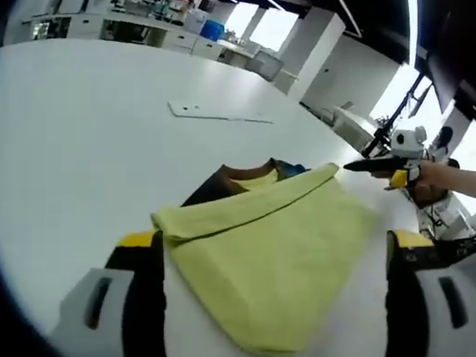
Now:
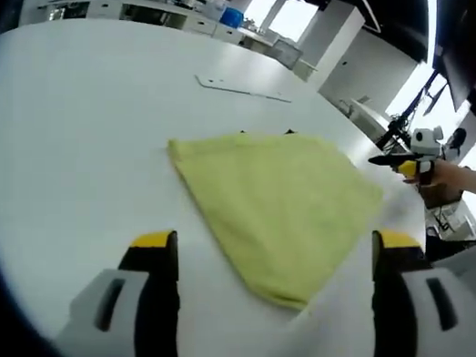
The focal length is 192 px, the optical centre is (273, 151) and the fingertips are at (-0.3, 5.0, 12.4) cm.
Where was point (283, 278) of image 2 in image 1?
[269, 332]
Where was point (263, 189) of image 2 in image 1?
[244, 240]
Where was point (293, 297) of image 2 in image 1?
[279, 349]
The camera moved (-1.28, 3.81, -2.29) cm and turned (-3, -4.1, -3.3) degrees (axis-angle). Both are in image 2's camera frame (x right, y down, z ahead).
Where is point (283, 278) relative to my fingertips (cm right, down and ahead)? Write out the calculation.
In image 1: (269, 332)
Lens distortion: too large to triangulate
Estimated depth ≈ 14.4 cm
Right of the camera ≈ 0.9 cm
Down from the camera ≈ 11.3 cm
From the fingertips = (right, down, depth) − fingertips = (0.9, 11.3, 14.4) − (-0.3, 5.0, 12.4) = (1.2, 6.3, 2.0) cm
If I closed now, would that point be between the fingertips? no
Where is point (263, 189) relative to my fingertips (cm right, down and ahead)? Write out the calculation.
In image 1: (244, 240)
Lens distortion: too large to triangulate
Estimated depth ≈ 22.0 cm
Right of the camera = (x − centre x) × depth / focal length = (263 − 273) × 22.0 / 192 = -1.1 cm
Down from the camera = (y − centre y) × depth / focal length = (189 − 151) × 22.0 / 192 = 4.4 cm
From the fingertips = (right, down, depth) − fingertips = (-1.1, 4.4, 22.0) − (-0.3, 5.0, 12.4) = (-0.8, -0.6, 9.6) cm
If I closed now, would that point be between the fingertips? no
